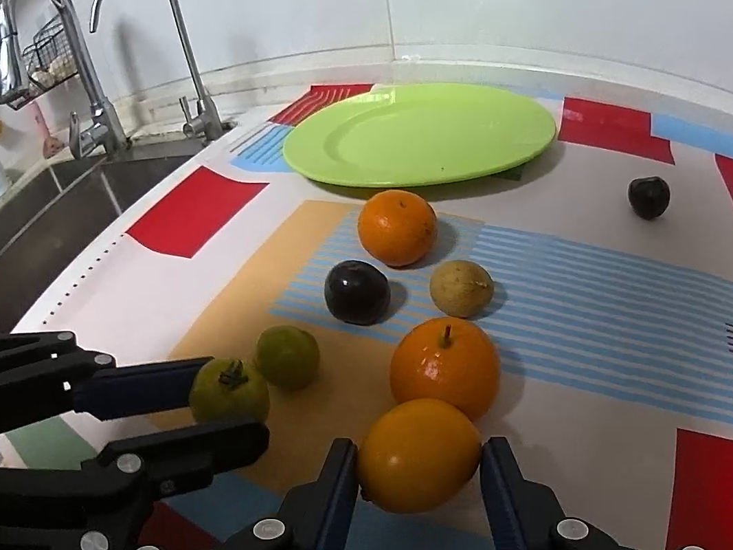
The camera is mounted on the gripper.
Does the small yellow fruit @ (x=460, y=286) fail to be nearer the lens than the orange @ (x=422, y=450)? Yes.
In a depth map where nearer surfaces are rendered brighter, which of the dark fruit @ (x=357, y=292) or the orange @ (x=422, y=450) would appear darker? The dark fruit.
